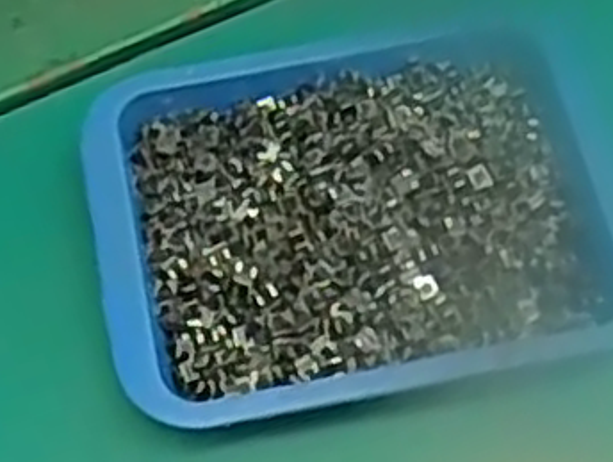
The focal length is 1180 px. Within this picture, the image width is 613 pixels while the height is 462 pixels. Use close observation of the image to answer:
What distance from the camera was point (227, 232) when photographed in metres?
0.35

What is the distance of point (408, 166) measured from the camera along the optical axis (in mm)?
360

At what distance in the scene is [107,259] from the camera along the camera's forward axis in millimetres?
344

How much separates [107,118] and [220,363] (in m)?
0.09

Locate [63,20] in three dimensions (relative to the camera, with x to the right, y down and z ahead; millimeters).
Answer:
(-83, -72, 403)

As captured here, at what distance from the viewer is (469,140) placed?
1.200 feet

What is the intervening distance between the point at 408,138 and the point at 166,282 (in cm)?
8.6

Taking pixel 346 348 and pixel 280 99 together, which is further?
pixel 280 99

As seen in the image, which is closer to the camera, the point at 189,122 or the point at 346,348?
the point at 346,348

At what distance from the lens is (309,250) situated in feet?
1.13

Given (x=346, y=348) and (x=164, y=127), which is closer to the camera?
(x=346, y=348)

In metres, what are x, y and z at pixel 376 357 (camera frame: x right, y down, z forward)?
(0.020, 0.036, 0.337)

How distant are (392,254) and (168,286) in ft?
0.22

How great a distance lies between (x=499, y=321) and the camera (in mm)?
350

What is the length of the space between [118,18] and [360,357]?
0.15m

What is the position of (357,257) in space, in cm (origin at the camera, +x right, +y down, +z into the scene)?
(1.5, 0.8, 34.5)

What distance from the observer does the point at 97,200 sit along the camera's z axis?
0.35m

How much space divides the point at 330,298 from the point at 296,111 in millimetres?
68

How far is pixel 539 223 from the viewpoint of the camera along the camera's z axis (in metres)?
0.36

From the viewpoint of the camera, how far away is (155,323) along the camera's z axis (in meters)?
0.34

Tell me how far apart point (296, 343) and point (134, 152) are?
82mm
